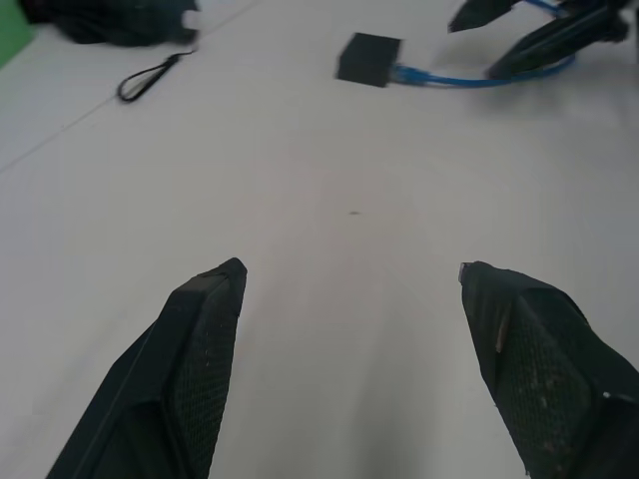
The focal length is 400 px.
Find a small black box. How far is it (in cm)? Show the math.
Position in the image: (369, 57)
Edges: (342, 53), (394, 64)
Span in the image = √((394 − 342)² + (64 − 53)²) = 53 px
Actual span ≈ 4.5 cm
Depth = focal length × actual span / span in the image = 400 × 4.5 / 53 = 34.0 cm
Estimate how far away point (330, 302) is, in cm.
19.2
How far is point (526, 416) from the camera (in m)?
0.07
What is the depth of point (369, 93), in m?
0.32
